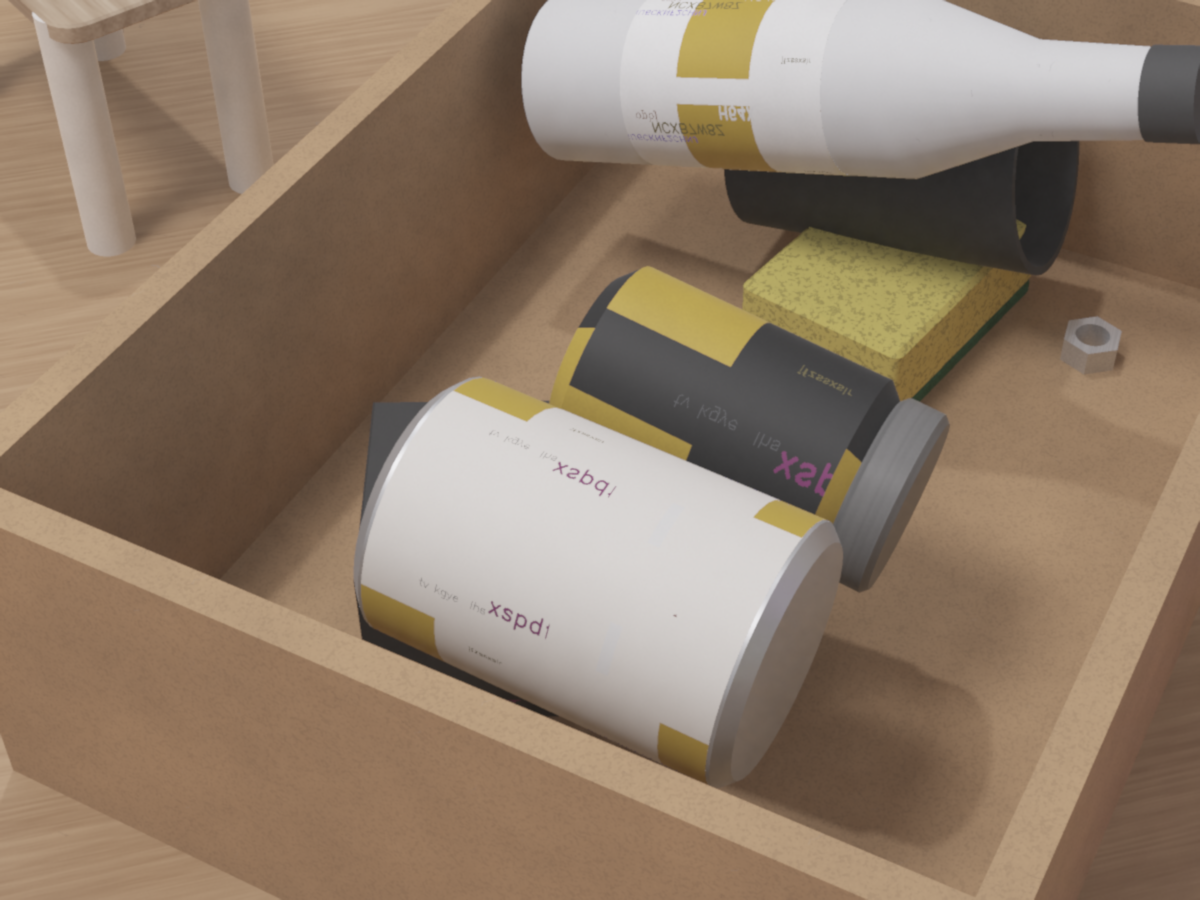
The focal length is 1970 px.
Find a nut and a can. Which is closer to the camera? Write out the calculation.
Nut: pixel (1098, 342), depth ≈ 73.0 cm
Can: pixel (597, 577), depth ≈ 48.0 cm
Depths: 48.0 < 73.0
Answer: can
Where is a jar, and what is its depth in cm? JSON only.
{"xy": [755, 409], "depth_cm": 54.4}
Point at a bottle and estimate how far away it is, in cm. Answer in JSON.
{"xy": [833, 86], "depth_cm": 63.5}
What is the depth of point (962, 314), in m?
0.706
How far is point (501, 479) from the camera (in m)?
0.493
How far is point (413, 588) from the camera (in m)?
0.499
